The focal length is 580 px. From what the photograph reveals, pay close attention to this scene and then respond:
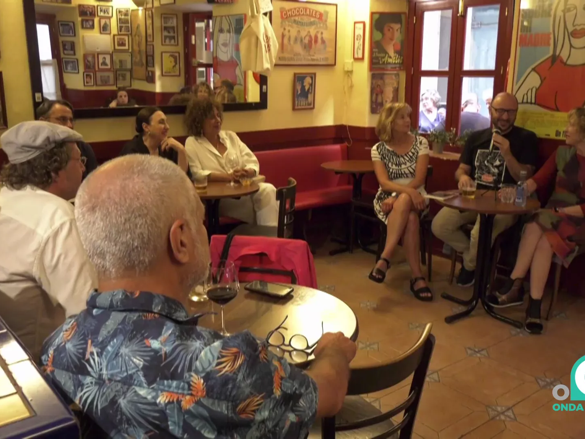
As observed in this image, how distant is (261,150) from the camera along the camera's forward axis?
5331 mm

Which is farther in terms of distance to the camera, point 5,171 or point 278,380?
point 5,171

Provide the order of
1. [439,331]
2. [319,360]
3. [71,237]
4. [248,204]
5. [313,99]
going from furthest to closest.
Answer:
[313,99], [248,204], [439,331], [71,237], [319,360]

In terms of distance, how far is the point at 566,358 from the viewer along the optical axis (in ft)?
10.6

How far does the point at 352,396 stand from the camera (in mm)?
2098

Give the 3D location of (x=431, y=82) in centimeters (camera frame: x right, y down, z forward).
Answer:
(127, -125, 528)

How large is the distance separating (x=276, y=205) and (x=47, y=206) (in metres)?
2.89

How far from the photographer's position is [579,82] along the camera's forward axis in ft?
13.3

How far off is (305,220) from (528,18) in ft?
7.83

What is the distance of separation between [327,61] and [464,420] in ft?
12.4

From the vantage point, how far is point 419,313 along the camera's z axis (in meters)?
3.87

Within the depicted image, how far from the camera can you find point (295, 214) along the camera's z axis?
16.8 ft

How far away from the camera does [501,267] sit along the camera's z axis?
4.46 m

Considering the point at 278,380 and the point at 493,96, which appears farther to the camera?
the point at 493,96

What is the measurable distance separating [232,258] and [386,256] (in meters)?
1.98

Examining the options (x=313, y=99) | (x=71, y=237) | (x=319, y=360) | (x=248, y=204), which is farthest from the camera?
(x=313, y=99)

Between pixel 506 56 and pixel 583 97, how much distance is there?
79 cm

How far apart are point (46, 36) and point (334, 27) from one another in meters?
2.62

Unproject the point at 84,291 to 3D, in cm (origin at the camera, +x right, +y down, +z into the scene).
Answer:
(-60, 21, 167)

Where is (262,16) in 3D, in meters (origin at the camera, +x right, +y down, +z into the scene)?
(-0.25, -1.65, 4.70)

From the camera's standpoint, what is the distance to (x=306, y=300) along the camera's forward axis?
199 centimetres

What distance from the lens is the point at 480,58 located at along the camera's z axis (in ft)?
15.9

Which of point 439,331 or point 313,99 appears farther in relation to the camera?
point 313,99
